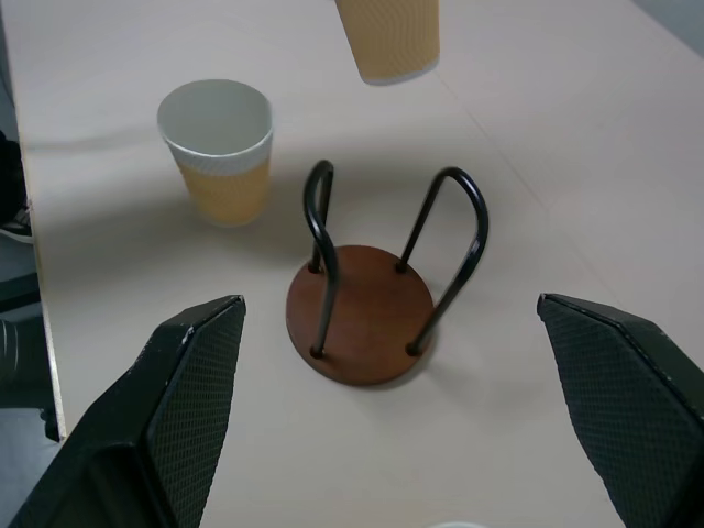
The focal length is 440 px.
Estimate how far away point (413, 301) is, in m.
0.31
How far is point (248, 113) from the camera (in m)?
0.30
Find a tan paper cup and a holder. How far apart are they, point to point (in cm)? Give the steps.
Tan paper cup: pixel (216, 127), depth: about 30.8 cm
Holder: pixel (363, 318), depth: about 30.0 cm
Difference across the image: about 17.0 cm
Depth difference = 30.8 - 30.0 = 0.8 cm
Distance = sqrt(difference across the image^2 + depth difference^2) = sqrt(17.0^2 + 0.8^2) = 17.0 cm
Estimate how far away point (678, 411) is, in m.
0.06
